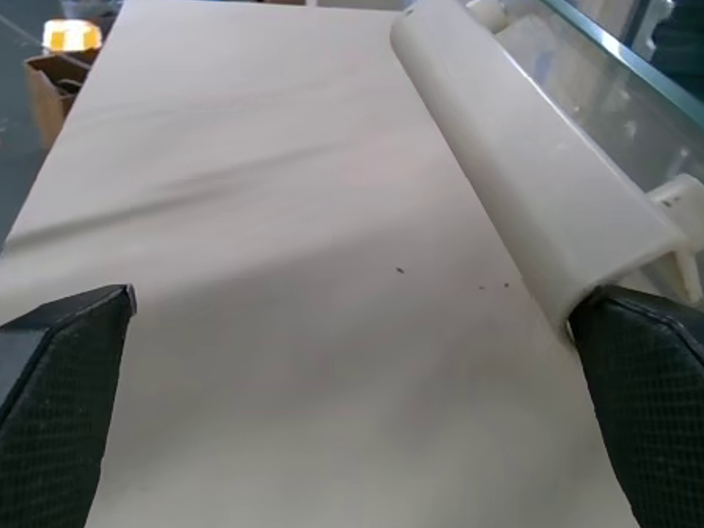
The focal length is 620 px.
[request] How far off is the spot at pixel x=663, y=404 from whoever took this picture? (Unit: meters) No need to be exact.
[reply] 0.08 meters from the camera.
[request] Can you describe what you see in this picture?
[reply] Two dark textured gripper fingers are over a plain white surface, with a long white handle-like bar and a clear glass panel on the right and a brown box in the background at the top left.
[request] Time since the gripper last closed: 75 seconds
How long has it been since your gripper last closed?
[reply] 75 seconds
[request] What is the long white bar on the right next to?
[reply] The long white bar is next to a clear glass panel.
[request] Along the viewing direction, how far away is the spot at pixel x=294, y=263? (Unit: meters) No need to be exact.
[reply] Approximately 0.28 meters.
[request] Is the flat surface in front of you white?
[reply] Yes, it is.
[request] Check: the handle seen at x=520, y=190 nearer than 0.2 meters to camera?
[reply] yes
